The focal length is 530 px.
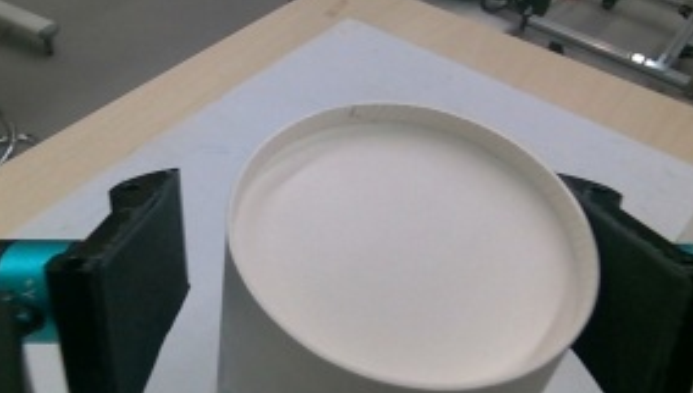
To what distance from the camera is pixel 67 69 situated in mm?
1419

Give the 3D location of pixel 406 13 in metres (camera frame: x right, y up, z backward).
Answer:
(0.058, 0.181, -0.530)

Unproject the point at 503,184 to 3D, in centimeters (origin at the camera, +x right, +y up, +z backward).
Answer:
(2.3, 0.2, -8.0)

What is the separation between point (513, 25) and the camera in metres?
1.78

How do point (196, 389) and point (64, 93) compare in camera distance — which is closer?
point (196, 389)

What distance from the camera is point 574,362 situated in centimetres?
26.8

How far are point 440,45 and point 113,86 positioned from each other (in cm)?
116.4

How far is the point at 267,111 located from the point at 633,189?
25.3 cm

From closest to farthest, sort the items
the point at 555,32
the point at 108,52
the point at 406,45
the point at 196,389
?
the point at 196,389 < the point at 406,45 < the point at 108,52 < the point at 555,32

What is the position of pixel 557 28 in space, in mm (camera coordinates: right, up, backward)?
(675, 542, -1751)

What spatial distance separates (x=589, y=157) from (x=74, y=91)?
1.35 meters

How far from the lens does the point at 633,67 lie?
5.409 ft

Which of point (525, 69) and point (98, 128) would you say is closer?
point (98, 128)

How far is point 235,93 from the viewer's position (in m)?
0.38

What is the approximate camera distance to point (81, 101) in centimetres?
133.8

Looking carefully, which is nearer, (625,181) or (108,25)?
(625,181)

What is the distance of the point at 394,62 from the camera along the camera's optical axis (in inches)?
17.22

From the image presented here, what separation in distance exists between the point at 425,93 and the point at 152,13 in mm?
1516

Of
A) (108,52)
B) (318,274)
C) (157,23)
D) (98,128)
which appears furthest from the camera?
(157,23)

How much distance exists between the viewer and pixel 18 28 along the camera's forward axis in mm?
1428

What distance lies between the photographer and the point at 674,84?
1597 mm

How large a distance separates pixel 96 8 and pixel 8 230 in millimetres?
1628

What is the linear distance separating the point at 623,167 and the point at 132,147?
1.103ft
